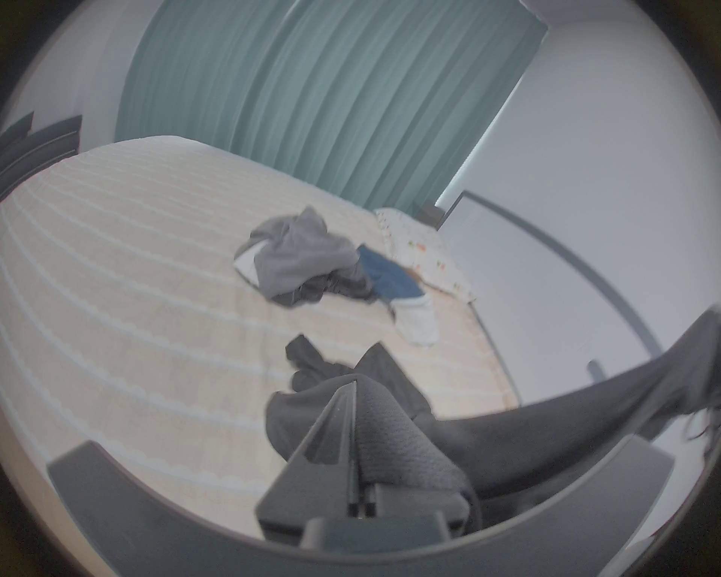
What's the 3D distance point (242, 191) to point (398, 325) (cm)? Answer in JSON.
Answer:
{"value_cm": 71.8}
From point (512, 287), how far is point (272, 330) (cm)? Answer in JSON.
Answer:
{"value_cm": 81.3}
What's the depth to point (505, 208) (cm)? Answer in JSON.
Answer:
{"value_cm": 79.0}
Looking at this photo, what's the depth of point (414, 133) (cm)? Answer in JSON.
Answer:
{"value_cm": 115.9}
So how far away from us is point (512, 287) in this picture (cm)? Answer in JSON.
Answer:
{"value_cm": 63.4}
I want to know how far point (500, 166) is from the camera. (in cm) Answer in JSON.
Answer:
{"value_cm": 88.4}
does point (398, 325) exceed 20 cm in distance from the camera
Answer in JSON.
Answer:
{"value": true}
